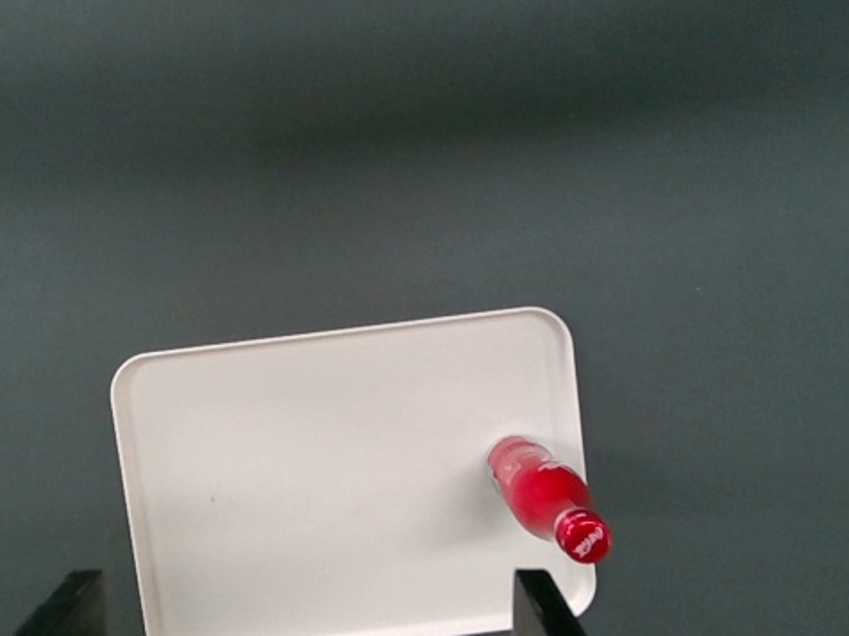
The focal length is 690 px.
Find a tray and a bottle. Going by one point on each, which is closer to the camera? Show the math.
Tray: pixel (302, 472), depth ≈ 57.0 cm
Bottle: pixel (547, 495), depth ≈ 42.8 cm
Compare the depths: 42.8 < 57.0
Answer: bottle
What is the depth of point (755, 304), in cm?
56.5
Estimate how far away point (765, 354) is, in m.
0.567
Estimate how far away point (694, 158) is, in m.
0.558
